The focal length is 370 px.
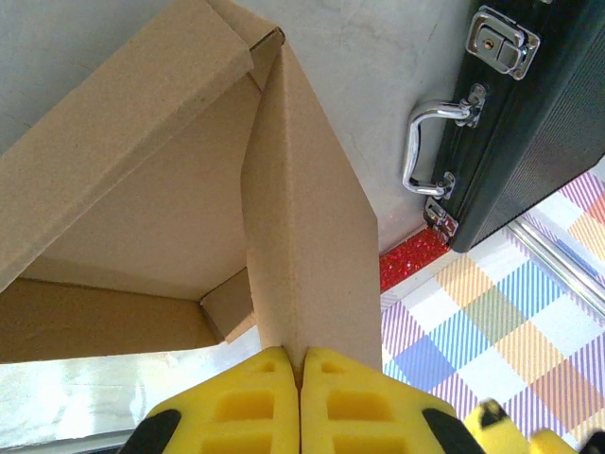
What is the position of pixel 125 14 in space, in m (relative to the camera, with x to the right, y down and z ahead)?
(-0.059, -0.073, 0.126)

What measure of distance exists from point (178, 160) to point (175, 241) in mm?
66

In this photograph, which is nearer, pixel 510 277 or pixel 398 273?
pixel 398 273

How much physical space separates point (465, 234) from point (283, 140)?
31.1 centimetres

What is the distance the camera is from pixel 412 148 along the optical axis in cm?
28.3

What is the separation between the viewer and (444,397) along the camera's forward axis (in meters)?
0.716

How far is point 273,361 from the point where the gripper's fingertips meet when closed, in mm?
15

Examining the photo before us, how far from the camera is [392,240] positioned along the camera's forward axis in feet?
1.475

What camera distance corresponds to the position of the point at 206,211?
0.196 metres

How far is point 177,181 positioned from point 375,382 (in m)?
0.126

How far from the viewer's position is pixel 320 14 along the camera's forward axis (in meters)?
0.166

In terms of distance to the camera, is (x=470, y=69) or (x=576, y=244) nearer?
(x=470, y=69)

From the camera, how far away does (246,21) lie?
0.316ft

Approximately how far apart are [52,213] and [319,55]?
141mm

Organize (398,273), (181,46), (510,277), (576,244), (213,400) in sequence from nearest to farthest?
1. (213,400)
2. (181,46)
3. (398,273)
4. (576,244)
5. (510,277)

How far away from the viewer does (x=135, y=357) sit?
0.319 meters

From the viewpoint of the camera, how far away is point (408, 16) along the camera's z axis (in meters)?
0.195

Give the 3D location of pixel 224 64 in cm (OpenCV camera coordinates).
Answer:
(-1.8, -4.0, 9.1)

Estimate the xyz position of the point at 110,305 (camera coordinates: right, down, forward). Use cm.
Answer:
(-10.4, 4.3, 20.6)

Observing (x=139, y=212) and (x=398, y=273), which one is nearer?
(x=139, y=212)

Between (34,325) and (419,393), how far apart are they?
165mm

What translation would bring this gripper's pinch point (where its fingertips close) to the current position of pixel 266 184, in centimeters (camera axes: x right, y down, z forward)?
(-1.0, -4.8, 1.7)

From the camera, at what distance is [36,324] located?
0.161 m

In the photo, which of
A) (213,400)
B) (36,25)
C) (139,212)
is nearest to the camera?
(213,400)

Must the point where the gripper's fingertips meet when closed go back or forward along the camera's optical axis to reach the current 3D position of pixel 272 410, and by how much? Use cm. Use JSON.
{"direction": "back", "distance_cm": 2.5}

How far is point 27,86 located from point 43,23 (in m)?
0.023

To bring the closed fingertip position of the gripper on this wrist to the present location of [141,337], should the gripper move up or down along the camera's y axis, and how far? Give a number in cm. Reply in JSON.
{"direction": "down", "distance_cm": 3.0}
